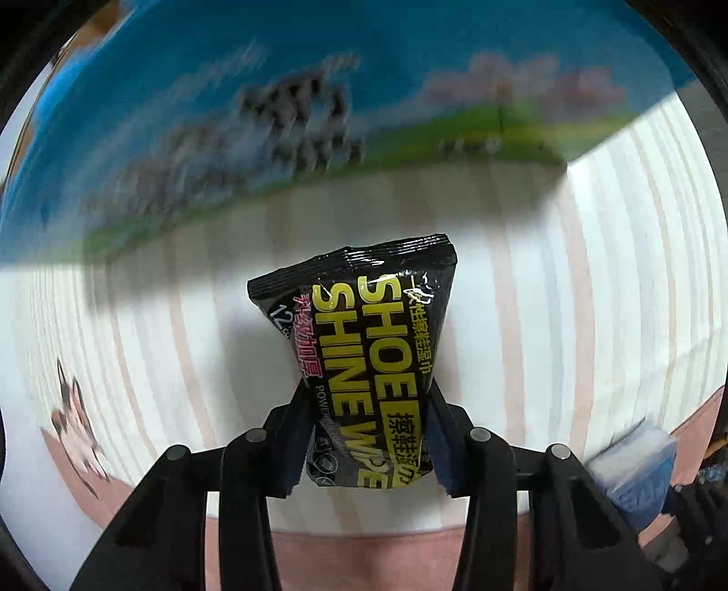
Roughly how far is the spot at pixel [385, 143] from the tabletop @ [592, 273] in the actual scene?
4.5 inches

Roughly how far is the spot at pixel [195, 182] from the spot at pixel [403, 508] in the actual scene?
7.2 inches

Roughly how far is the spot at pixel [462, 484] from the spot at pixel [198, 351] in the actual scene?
5.3 inches

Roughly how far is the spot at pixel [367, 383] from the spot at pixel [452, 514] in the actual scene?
4.2 inches

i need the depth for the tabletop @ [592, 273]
4.1 inches

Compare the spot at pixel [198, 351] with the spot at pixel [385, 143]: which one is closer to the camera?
The spot at pixel [385, 143]

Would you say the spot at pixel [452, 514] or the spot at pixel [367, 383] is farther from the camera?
The spot at pixel [452, 514]

